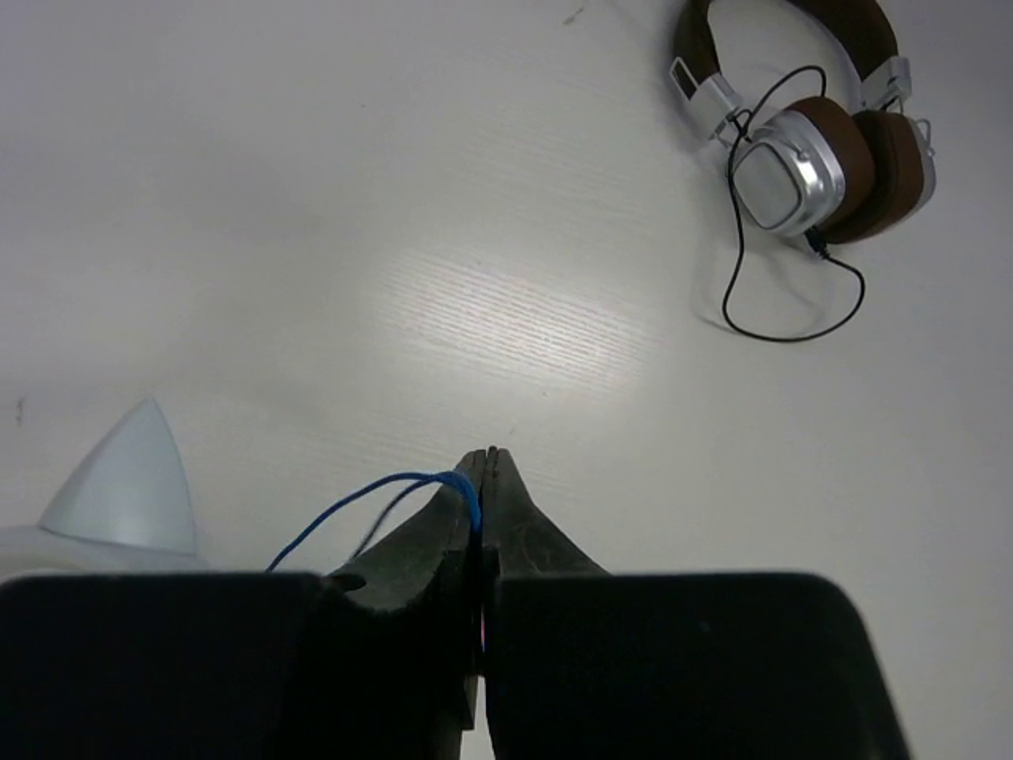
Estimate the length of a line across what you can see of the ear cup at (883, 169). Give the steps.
Physical size ≈ 7.2 cm
Edges: (864, 237), (900, 114)
Size in pixels = √((900 - 864)² + (237 - 114)²) = 128 px
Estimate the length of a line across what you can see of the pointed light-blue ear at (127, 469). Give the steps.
Physical size ≈ 6.9 cm
Edges: (117, 544), (136, 408)
Size in pixels = √((136 - 117)² + (544 - 408)²) = 137 px
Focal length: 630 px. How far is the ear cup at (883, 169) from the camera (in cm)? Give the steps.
Depth = focal length × physical size / size in pixels = 630 × 7.2 / 128 = 35.4 cm
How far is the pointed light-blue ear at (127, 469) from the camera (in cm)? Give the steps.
Depth = focal length × physical size / size in pixels = 630 × 6.9 / 137 = 31.7 cm
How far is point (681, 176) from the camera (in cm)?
40.5
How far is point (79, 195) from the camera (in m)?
0.321
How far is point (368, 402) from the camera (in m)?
0.345
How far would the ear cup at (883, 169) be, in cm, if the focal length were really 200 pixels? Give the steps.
Depth = focal length × physical size / size in pixels = 200 × 7.2 / 128 = 11.2 cm
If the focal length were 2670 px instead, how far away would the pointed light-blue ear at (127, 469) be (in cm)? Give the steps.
Depth = focal length × physical size / size in pixels = 2670 × 6.9 / 137 = 134.5 cm
